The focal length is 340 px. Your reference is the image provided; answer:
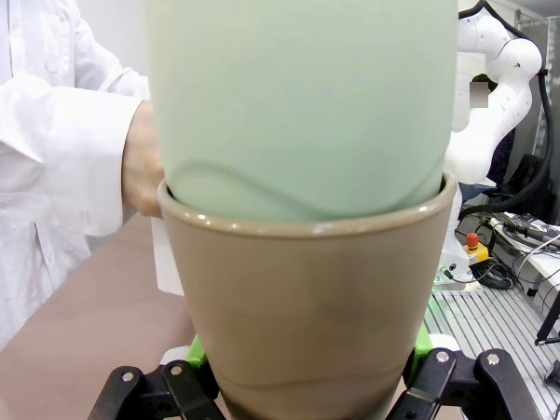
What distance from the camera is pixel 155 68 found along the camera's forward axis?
6.5cm

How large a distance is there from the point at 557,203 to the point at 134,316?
357.9 cm

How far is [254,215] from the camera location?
68mm

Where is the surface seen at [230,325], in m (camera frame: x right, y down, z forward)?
(-0.012, 0.028, 0.077)

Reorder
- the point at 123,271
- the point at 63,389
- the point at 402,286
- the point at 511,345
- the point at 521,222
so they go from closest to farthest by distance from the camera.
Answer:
the point at 402,286, the point at 63,389, the point at 123,271, the point at 511,345, the point at 521,222

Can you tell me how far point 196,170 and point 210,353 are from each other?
0.175ft

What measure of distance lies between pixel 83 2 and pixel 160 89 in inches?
79.31

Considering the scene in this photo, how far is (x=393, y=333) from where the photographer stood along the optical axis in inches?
3.13

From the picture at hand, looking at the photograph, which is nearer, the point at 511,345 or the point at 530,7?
the point at 511,345

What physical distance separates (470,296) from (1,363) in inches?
40.13

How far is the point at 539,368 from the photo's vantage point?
0.532 meters

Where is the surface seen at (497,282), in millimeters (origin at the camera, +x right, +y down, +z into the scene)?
(656, 218, 860)

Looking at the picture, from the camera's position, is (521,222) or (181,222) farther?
(521,222)

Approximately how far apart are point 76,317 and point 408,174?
0.506 meters

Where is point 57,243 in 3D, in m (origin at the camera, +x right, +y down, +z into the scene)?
(-0.410, 0.062, 0.528)

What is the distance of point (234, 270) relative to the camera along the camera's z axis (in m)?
0.069

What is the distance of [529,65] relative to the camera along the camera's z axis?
0.634 m

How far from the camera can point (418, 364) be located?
0.098m

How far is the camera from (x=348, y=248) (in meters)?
0.063

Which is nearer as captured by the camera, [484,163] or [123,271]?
[123,271]

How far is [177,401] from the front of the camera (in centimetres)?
8.1

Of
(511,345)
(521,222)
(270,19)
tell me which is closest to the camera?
(270,19)
